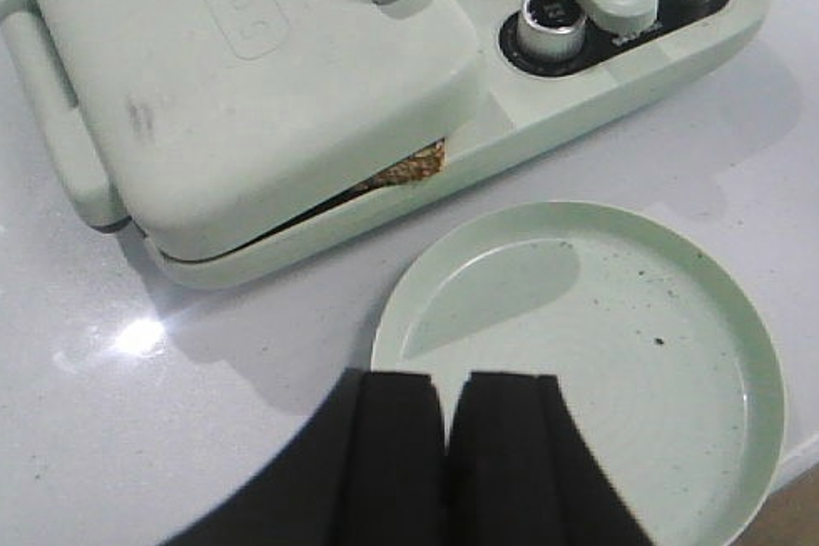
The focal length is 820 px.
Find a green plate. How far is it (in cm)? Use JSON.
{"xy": [577, 291], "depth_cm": 40.6}
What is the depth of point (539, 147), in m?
0.42
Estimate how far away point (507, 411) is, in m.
0.10
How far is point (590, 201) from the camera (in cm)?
44.0
